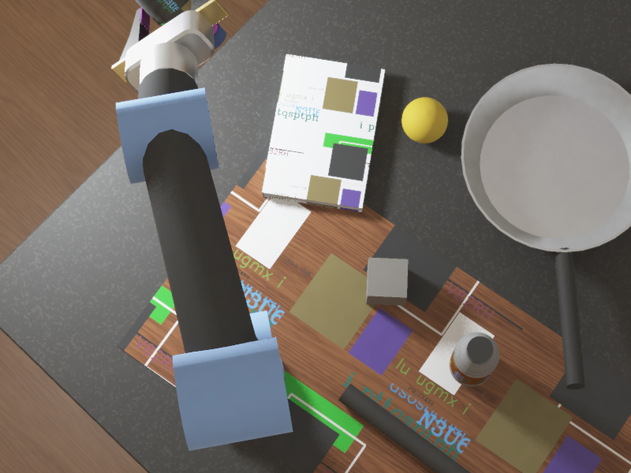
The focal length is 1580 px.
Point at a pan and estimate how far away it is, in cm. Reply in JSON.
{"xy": [554, 172], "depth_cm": 195.5}
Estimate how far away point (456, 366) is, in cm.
183.7
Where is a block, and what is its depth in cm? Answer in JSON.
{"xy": [386, 281], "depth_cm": 187.5}
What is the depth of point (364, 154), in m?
1.94
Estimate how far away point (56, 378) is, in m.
1.90
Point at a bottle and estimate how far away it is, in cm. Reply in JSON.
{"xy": [474, 359], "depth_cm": 179.0}
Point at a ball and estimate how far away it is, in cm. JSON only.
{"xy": [424, 120], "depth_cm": 191.8}
